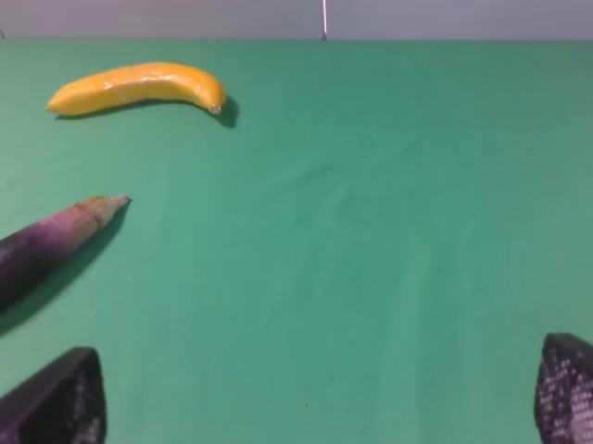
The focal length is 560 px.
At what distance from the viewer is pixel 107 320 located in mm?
413

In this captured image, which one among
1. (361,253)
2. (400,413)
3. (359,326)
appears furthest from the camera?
(361,253)

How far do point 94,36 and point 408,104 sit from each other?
391 mm

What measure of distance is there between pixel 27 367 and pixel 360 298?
0.785 ft

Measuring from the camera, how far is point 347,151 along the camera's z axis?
0.521m

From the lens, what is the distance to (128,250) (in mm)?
457

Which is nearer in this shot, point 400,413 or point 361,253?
point 400,413

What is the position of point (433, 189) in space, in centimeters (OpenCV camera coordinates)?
(11.9, -3.1, 48.1)

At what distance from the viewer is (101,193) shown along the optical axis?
1.656ft

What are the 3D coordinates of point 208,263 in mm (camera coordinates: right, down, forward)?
(-68, 30, 442)

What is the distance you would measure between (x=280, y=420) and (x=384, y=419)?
0.214 ft

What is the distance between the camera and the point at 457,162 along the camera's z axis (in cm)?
50.1

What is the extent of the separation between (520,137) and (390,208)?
0.152 m

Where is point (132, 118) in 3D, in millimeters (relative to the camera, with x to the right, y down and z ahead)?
(-166, -109, 575)

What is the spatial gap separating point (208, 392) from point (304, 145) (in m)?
0.255

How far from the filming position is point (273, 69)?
618mm

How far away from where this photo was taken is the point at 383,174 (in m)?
0.497

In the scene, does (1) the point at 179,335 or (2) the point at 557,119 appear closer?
(1) the point at 179,335

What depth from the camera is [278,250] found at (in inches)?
17.57

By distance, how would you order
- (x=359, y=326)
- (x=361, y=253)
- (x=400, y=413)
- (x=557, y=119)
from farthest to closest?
(x=557, y=119)
(x=361, y=253)
(x=359, y=326)
(x=400, y=413)

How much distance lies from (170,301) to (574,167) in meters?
0.359

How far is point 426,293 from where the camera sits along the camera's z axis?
41.0 cm
